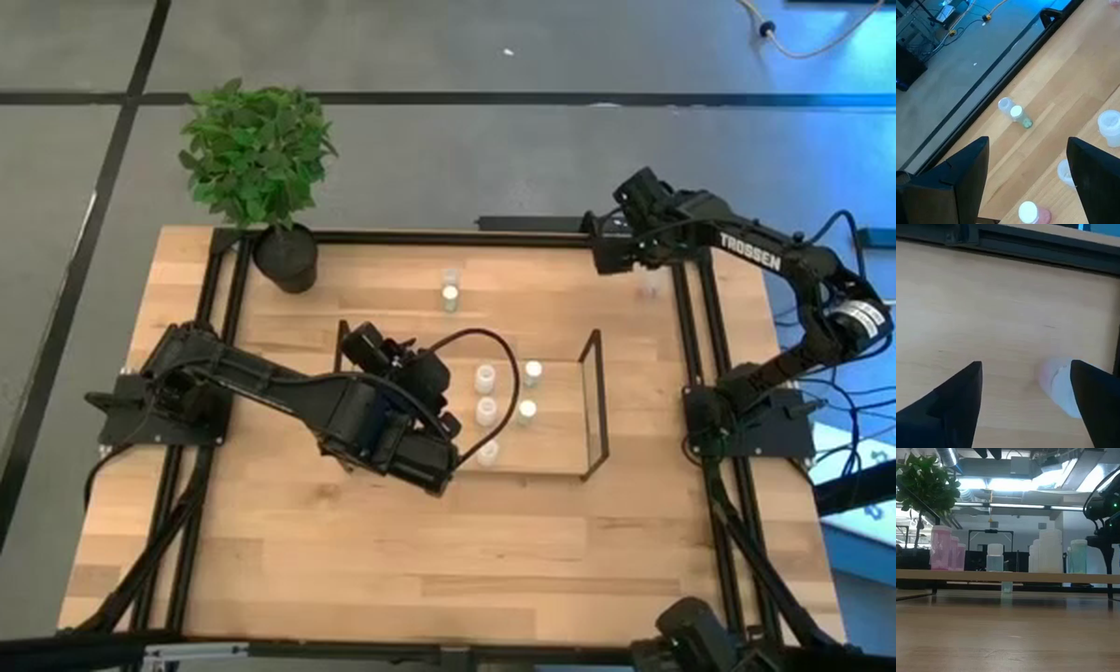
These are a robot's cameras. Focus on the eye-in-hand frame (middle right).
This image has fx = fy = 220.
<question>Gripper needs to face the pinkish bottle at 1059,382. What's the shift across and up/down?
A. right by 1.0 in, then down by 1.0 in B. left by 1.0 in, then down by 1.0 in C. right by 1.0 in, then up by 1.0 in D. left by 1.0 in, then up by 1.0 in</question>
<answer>A.</answer>
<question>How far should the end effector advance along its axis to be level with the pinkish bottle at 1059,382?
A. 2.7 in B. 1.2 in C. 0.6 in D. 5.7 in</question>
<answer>B.</answer>
